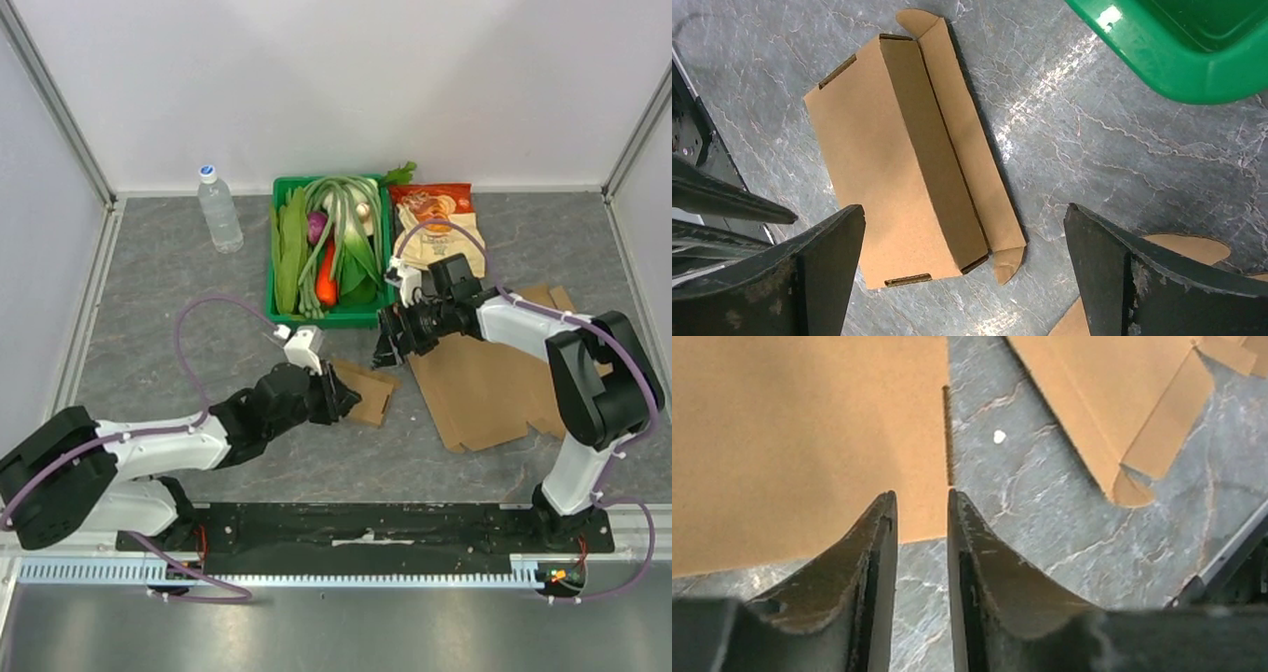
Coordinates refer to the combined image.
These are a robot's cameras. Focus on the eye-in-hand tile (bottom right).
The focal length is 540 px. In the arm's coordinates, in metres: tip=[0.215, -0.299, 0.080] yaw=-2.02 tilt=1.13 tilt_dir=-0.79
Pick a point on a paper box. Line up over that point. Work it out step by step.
Paper box: pixel (739, 451)
Where the gripper would land: (812, 513)
Offset right in the picture ≈ -0.036 m
Offset up in the picture ≈ 0.018 m
Picture right, in the arm's axes = (cos(yaw), sin(yaw)) = (cos(-2.02), sin(-2.02)) = (-0.434, -0.901)
Picture up, in the arm's axes = (-sin(yaw), cos(yaw)) = (0.901, -0.434)
Move = offset right × picture right + offset up × picture up = -0.036 × (-0.434, -0.901) + 0.018 × (0.901, -0.434) = (0.032, 0.025) m
Goal = tip + move = (0.215, -0.299) + (0.032, 0.025) = (0.247, -0.274) m
Distance to move = √(0.032² + 0.025²) = 0.041 m
Lined up already (within 0.02 m)? 0.041 ≥ 0.02, so no
